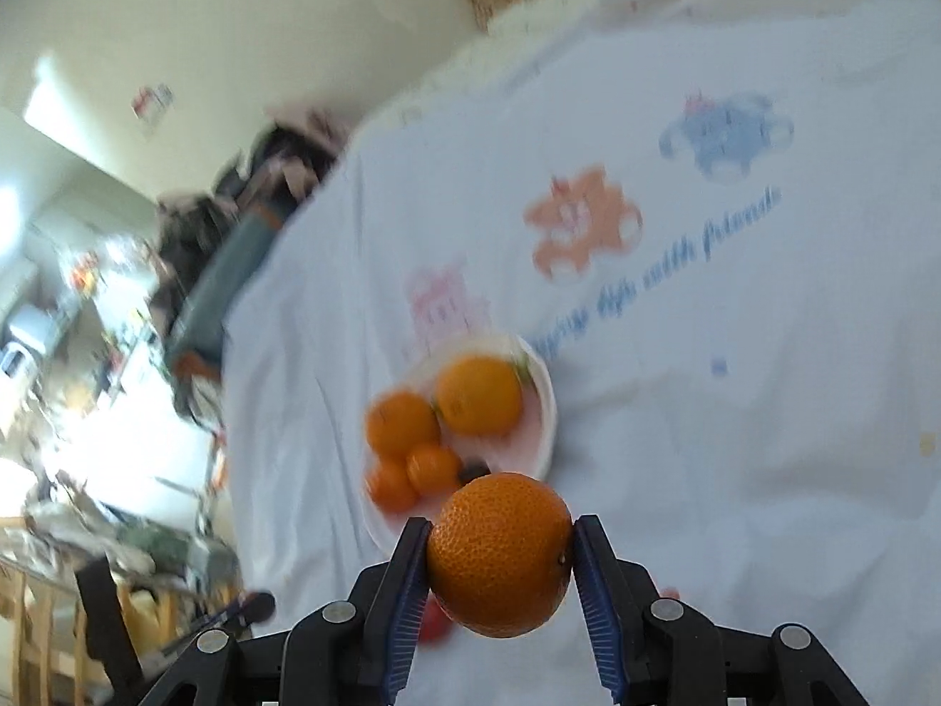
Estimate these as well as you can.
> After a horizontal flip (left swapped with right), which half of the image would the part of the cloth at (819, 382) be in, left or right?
left
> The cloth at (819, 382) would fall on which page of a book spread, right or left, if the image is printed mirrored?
left
